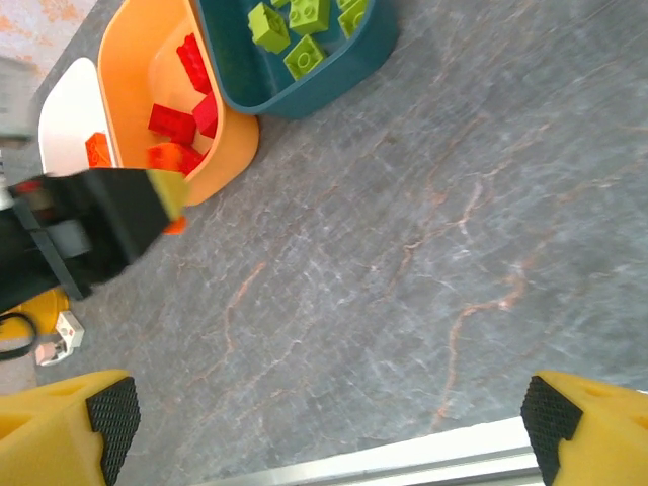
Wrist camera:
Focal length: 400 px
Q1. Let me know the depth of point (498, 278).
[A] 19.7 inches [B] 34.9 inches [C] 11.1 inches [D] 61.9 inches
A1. [C] 11.1 inches

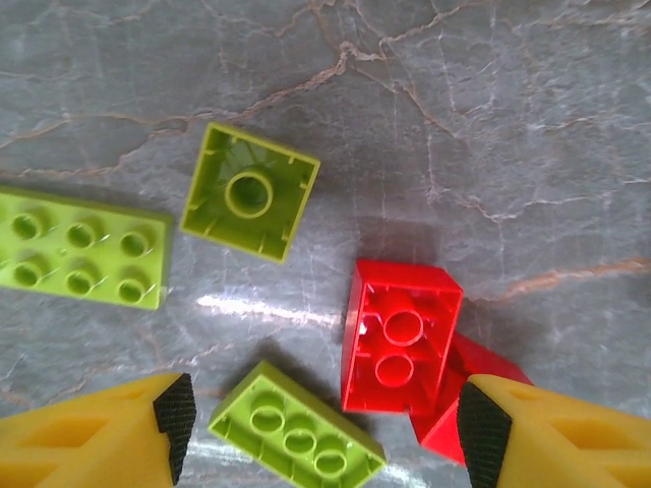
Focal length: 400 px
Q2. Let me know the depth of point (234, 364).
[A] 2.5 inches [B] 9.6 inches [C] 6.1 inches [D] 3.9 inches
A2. [C] 6.1 inches

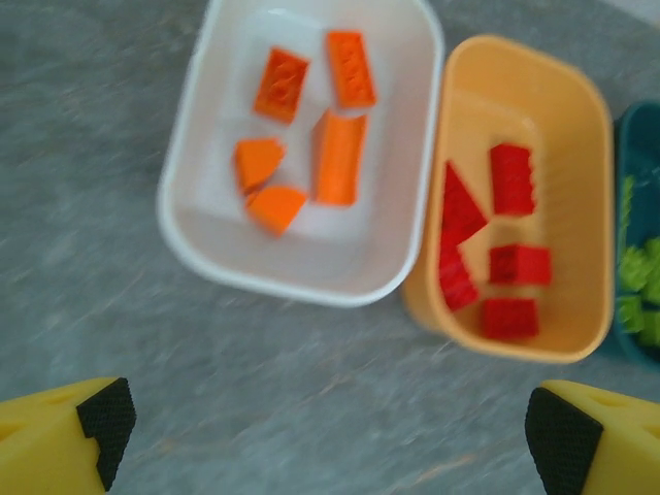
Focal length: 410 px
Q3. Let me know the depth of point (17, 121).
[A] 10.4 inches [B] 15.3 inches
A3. [A] 10.4 inches

